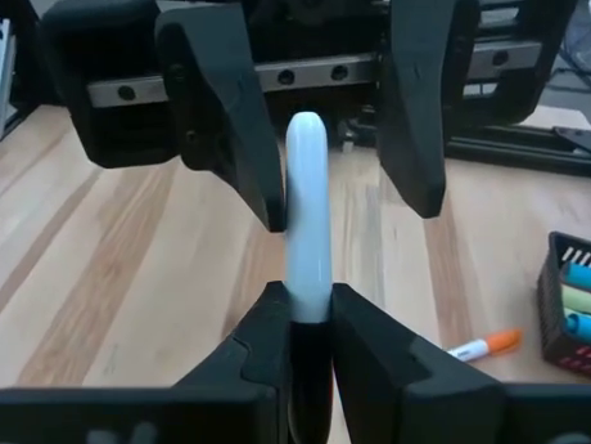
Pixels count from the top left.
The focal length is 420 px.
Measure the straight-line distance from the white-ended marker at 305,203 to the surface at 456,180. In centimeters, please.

roughly 44.2 centimeters

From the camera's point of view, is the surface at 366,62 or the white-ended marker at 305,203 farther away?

the surface at 366,62

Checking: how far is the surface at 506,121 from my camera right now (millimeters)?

roughly 182 millimeters

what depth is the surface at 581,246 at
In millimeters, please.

roughly 370 millimeters

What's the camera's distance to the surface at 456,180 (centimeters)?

roughly 50.1 centimeters

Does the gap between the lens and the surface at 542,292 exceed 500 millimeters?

no

